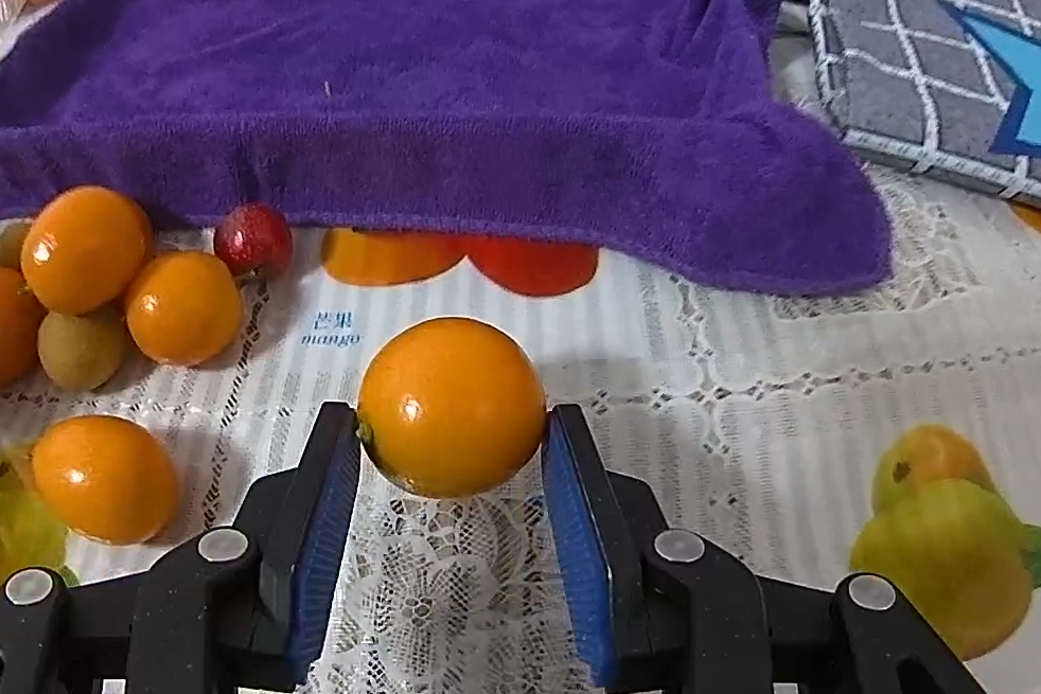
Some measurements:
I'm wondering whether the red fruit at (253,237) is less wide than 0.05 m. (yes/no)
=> Yes
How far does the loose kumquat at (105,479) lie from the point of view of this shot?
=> ~0.127 m
